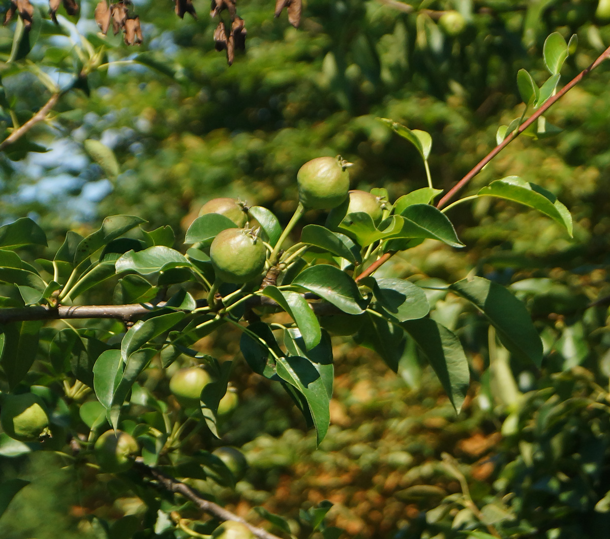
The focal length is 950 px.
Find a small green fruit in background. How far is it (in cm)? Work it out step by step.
Pixel: (237, 256)
Edge pixels: (213, 240), (262, 271)
Apparent size = √((262 − 213)² + (271 − 240)²) = 58 px
Physical size ≈ 3.1 cm
Depth = focal length × physical size ÷ apparent size = 950 × 3.1 ÷ 58 = 50.8 cm
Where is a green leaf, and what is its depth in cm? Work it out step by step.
Pixel: (530, 198)
Edge pixels: (492, 182), (570, 216)
Apparent size = √((570 − 492)² + (216 − 182)²) = 85 px
Physical size ≈ 4.8 cm
Depth = focal length × physical size ÷ apparent size = 950 × 4.8 ÷ 85 = 53.6 cm
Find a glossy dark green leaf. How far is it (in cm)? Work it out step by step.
Pixel: (504, 316)
Edge pixels: (468, 279), (542, 361)
Apparent size = √((542 − 468)² + (361 − 279)²) = 110 px
Physical size ≈ 6.5 cm
Depth = focal length × physical size ÷ apparent size = 950 × 6.5 ÷ 110 = 56.1 cm
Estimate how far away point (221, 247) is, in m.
0.505
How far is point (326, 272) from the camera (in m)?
0.518
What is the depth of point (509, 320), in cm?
56.4
